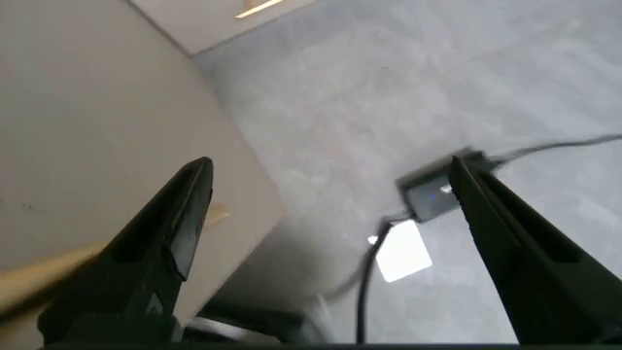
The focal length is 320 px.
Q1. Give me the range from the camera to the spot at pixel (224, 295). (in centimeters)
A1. 76.6 centimeters.

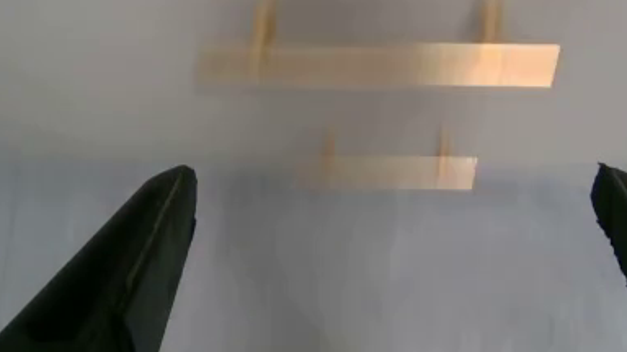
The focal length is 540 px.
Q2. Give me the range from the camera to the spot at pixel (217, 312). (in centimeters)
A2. 62.9 centimeters.

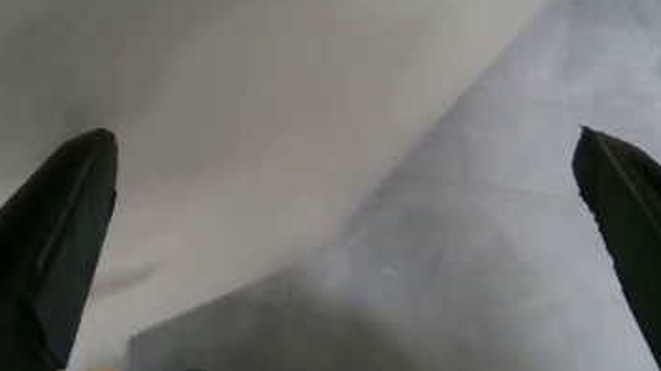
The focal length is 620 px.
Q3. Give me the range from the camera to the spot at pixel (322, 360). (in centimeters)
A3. 73.1 centimeters.

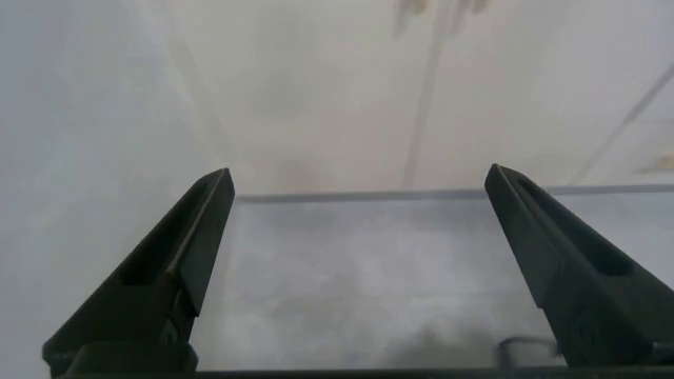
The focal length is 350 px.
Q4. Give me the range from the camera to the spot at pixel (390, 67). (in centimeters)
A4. 55.3 centimeters.

